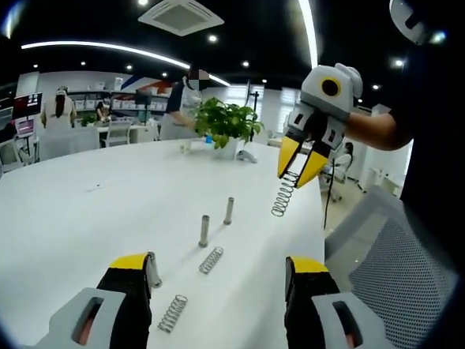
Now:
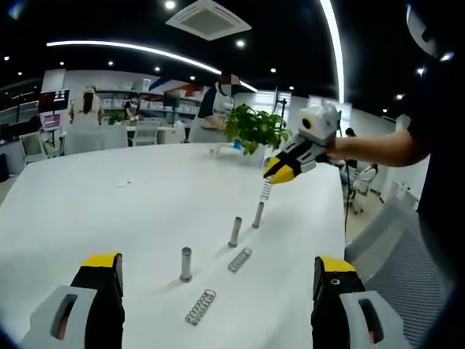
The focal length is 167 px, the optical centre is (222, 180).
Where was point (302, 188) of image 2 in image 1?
[273, 180]
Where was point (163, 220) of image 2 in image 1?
[132, 223]
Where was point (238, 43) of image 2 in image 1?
[210, 37]
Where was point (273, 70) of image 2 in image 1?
[246, 64]
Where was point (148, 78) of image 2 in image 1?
[120, 77]
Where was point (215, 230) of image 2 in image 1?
[184, 230]
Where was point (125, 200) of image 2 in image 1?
[94, 206]
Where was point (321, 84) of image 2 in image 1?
[295, 77]
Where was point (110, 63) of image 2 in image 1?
[83, 63]
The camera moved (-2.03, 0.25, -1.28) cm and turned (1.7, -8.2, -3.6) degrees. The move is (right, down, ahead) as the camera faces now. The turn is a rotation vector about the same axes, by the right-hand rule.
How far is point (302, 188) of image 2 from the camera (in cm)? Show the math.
Match in image 1: (273, 180)
Lens distortion: too large to triangulate
Estimated depth ~ 65.3 cm
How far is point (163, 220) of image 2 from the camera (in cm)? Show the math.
Match in image 1: (132, 223)
Lens distortion: too large to triangulate
Estimated depth ~ 32.3 cm
